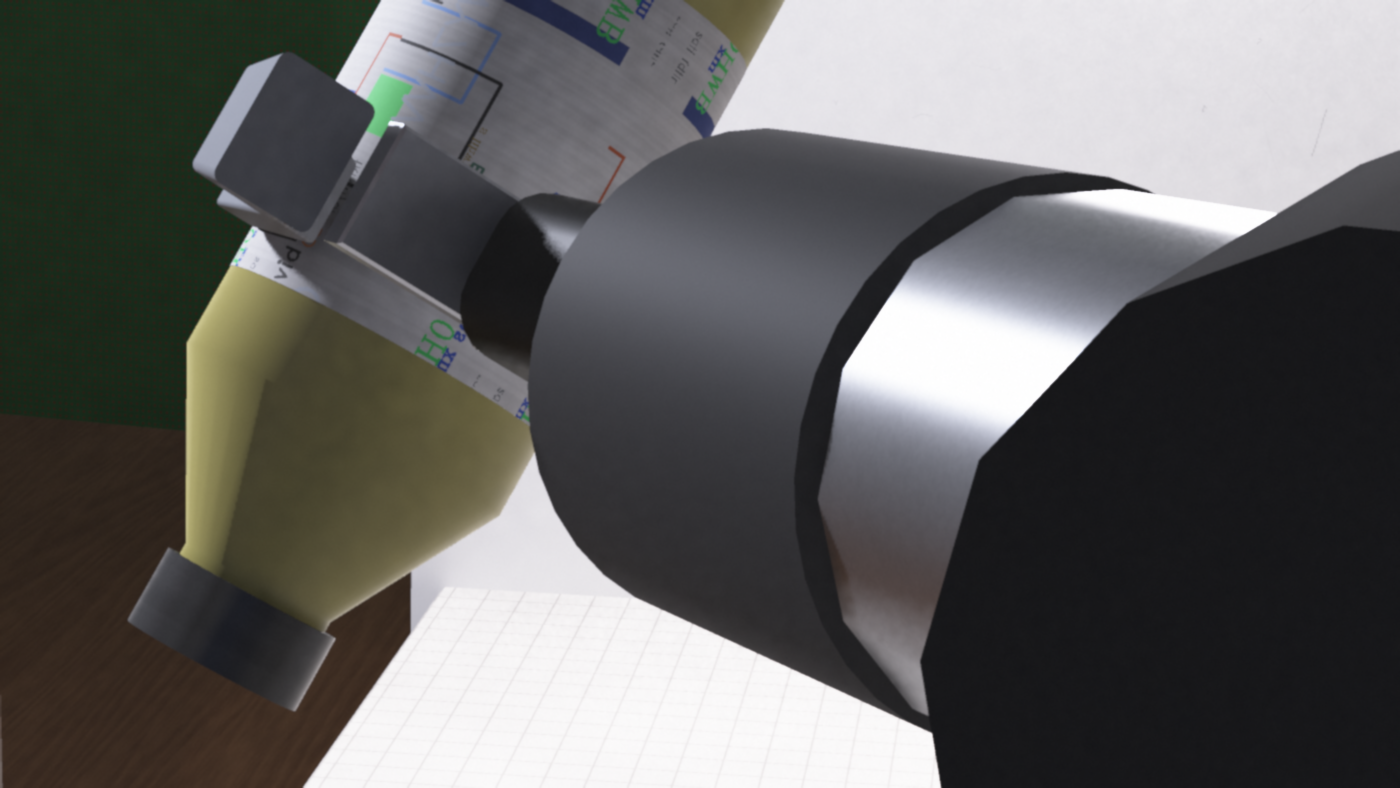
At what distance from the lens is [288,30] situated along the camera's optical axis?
13.093 feet

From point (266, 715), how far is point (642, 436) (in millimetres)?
2704

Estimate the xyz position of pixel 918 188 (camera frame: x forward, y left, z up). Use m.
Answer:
(0.337, -0.024, 0.023)

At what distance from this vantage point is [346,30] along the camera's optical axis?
3.970 meters

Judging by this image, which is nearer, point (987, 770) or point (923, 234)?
point (987, 770)

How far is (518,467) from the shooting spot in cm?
48.4

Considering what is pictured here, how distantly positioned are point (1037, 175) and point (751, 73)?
69.0 centimetres

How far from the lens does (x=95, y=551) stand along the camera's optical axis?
355.9 centimetres

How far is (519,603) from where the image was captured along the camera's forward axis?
1.052 m

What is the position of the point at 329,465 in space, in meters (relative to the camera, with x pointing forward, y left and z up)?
(0.465, 0.056, -0.011)

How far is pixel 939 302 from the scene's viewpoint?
0.315m

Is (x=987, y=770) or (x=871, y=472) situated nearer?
(x=987, y=770)

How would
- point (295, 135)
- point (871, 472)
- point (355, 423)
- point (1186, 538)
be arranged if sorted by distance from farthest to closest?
point (355, 423) → point (295, 135) → point (871, 472) → point (1186, 538)

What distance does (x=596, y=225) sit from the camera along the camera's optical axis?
1.247 ft

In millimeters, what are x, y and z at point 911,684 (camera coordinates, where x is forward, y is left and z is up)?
(324, -22, -31)

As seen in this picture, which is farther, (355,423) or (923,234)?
(355,423)

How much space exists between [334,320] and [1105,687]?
238 mm

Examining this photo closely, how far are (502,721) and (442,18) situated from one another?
48.4 centimetres

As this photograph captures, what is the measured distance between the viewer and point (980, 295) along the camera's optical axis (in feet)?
1.016

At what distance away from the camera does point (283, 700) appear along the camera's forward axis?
1.569ft

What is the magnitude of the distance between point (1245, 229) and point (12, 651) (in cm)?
299.9

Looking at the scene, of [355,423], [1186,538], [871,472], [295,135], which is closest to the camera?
[1186,538]
